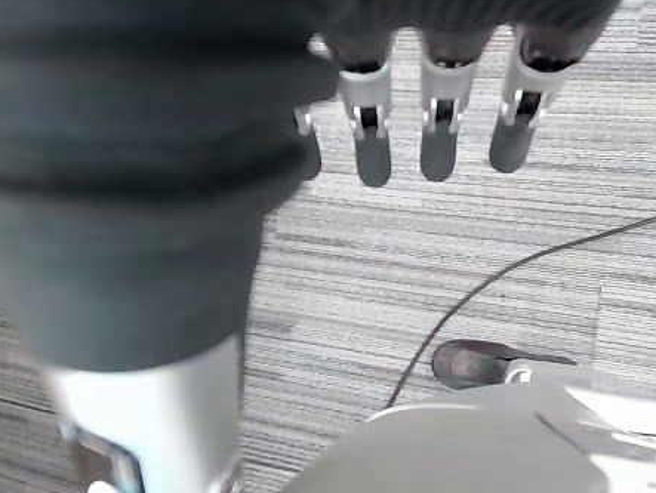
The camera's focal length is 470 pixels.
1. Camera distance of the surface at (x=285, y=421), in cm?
61.5 cm
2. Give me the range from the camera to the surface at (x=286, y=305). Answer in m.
0.647 m
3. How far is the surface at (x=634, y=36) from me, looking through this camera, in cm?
58.0 cm
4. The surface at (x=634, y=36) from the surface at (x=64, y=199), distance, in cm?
70.7 cm
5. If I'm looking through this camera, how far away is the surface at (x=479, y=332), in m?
0.561 m
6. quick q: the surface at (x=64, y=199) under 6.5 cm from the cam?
yes
